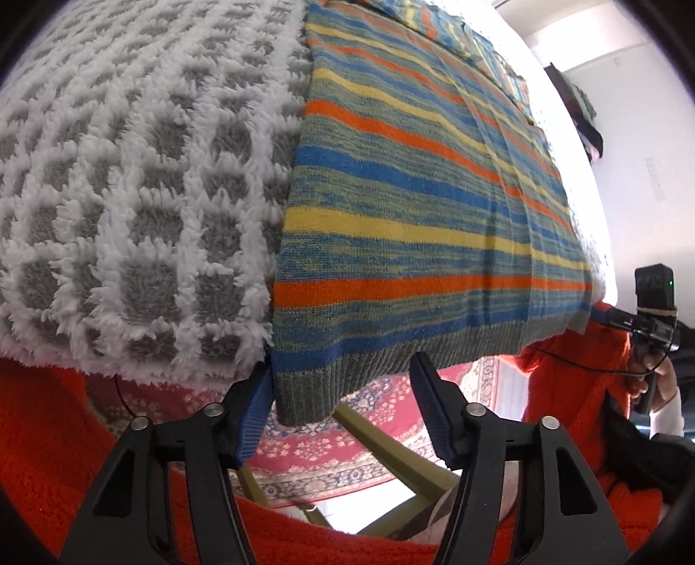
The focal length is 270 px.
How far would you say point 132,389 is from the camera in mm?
412

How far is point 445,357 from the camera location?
14.9cm

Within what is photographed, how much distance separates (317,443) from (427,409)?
65.1cm

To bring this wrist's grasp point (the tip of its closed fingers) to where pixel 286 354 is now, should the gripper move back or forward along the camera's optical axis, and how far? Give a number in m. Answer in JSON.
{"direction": "back", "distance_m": 0.031}

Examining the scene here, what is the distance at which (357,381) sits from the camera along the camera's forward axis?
124mm

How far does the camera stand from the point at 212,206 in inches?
3.50

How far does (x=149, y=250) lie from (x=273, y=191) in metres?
0.055

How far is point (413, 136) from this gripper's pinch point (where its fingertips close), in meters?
0.128

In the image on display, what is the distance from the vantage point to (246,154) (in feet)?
0.317

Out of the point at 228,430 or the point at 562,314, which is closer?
the point at 228,430

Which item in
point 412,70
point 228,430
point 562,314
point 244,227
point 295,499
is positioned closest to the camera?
point 228,430

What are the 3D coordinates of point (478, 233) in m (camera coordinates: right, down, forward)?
(0.084, -0.035, 0.154)

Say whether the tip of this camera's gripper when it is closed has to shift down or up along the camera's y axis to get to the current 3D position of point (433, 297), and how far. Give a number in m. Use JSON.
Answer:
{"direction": "up", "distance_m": 0.030}

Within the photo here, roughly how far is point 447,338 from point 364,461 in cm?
72.1

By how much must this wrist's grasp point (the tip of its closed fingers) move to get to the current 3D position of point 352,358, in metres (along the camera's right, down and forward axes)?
(0.003, -0.003, -0.013)

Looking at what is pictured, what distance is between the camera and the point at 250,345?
0.095 m

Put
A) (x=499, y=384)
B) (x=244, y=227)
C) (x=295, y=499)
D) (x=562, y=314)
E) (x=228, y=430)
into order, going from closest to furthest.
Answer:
(x=228, y=430) < (x=244, y=227) < (x=562, y=314) < (x=295, y=499) < (x=499, y=384)

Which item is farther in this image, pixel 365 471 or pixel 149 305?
pixel 365 471

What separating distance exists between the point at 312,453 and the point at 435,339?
639 millimetres

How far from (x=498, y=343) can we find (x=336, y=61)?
0.220 meters

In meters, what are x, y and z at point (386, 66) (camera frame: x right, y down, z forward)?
(0.028, -0.157, 0.139)

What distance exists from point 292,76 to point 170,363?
152mm

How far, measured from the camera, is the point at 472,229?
15.1 centimetres

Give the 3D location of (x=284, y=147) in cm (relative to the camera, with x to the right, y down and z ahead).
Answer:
(-2.8, -6.2, 10.5)

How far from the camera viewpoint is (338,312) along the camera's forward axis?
10.8 cm

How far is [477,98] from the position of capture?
0.195 m

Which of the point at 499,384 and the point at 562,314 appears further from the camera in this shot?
the point at 499,384
